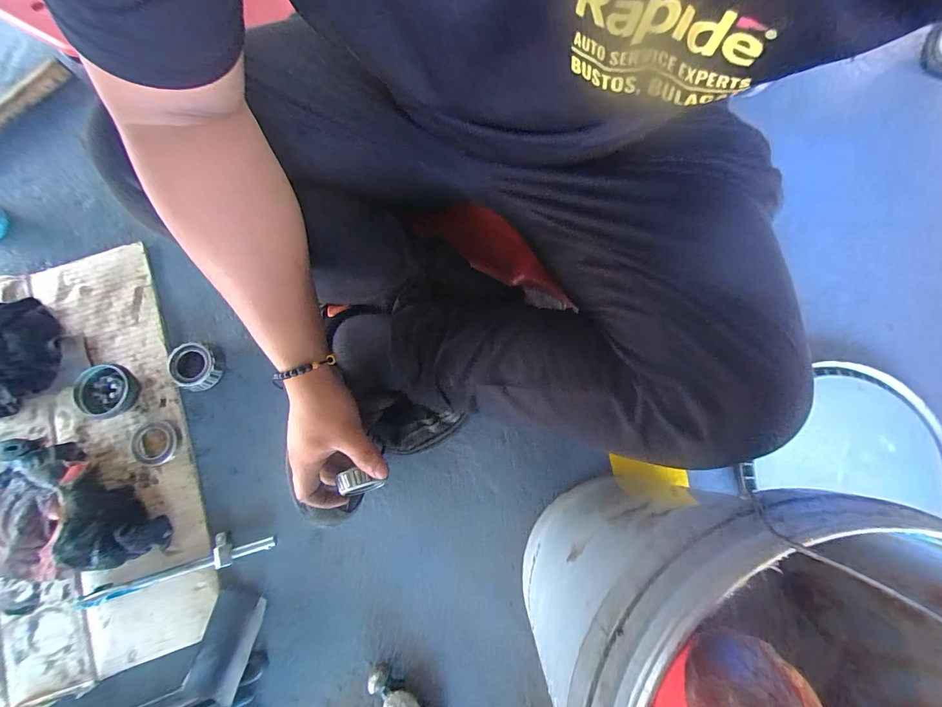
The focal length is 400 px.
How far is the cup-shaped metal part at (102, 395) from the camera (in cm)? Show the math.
Edges: (72, 391), (140, 391)
True size ≈ 9.3 cm
Size in the image = 140 - 72 = 68 px
Depth = focal length × true size / size in the image = 400 × 9.3 / 68 = 54.7 cm
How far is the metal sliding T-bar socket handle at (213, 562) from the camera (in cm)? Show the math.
Edges: (75, 606), (277, 539)
True size ≈ 27.4 cm
Size in the image = √((277 - 75)² + (606 - 539)²) = 213 px
Depth = focal length × true size / size in the image = 400 × 27.4 / 213 = 51.5 cm
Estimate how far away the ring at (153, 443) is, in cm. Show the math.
Edges: (130, 443), (181, 443)
True size ≈ 7.1 cm
Size in the image = 181 - 130 = 51 px
Depth = focal length × true size / size in the image = 400 × 7.1 / 51 = 55.7 cm
